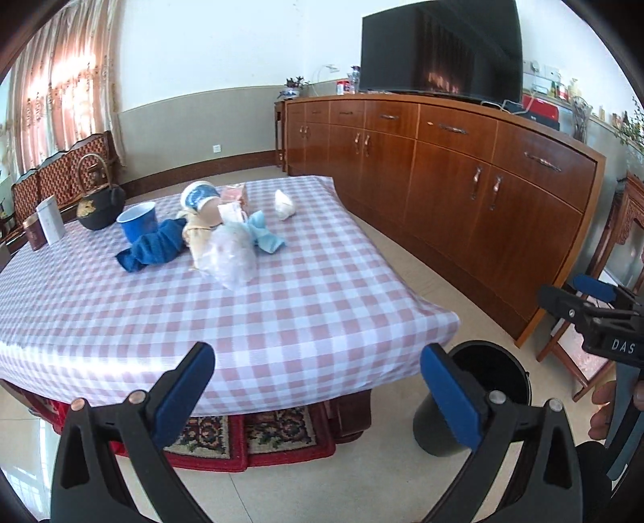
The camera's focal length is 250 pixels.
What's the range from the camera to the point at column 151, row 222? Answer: I'd say 36.4 centimeters.
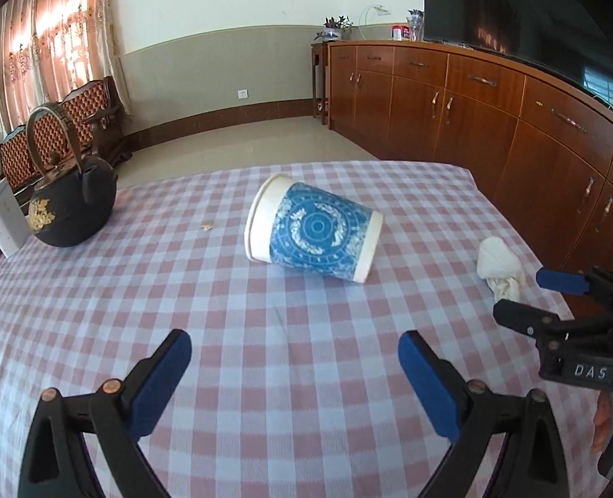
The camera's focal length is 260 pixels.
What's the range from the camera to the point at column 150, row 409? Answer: I'd say 6.1 centimeters.
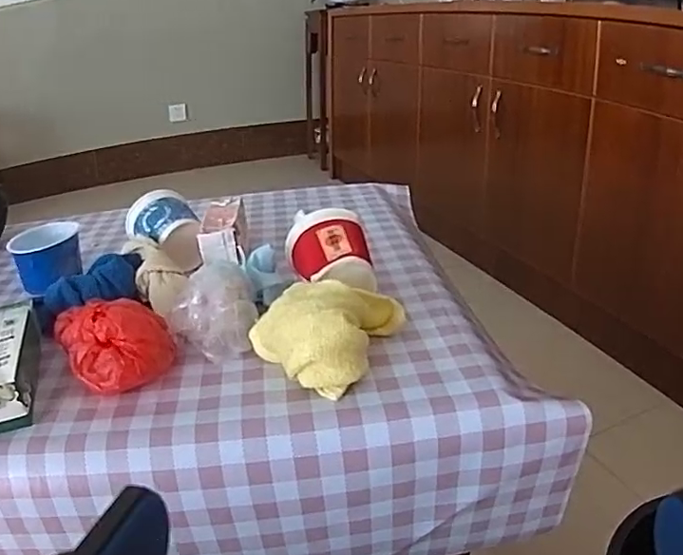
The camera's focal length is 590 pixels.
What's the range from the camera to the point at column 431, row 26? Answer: I'd say 163.3 centimeters.
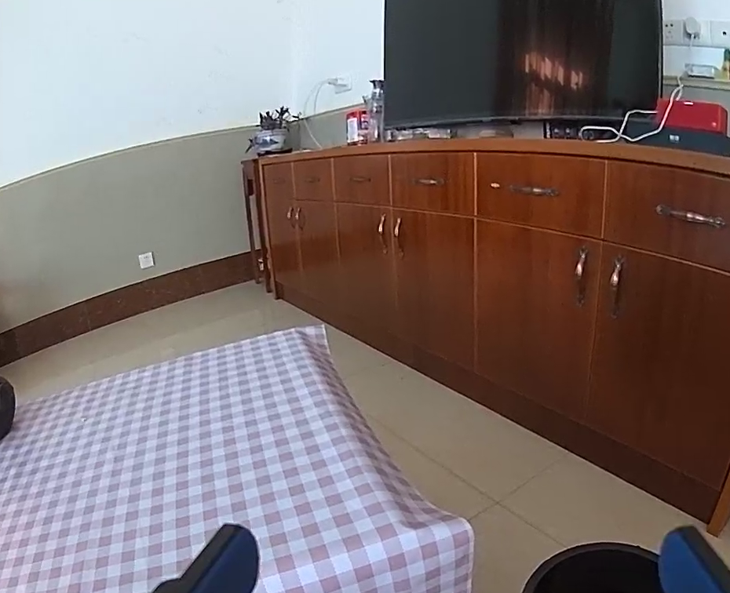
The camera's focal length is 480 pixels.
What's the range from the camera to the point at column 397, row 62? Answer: I'd say 177.7 centimeters.
